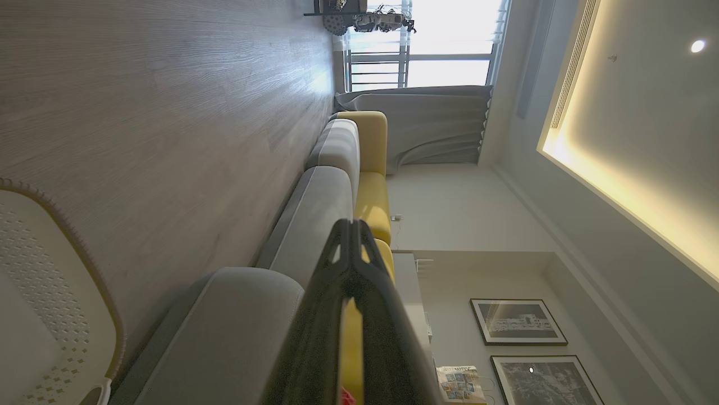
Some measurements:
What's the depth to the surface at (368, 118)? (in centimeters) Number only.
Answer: 292.2
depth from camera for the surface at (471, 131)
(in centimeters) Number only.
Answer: 377.0
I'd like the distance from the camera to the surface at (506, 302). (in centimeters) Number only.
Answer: 229.5
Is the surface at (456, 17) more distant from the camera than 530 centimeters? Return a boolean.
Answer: false
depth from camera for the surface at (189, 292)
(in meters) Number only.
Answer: 0.619
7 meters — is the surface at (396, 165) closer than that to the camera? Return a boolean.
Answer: true
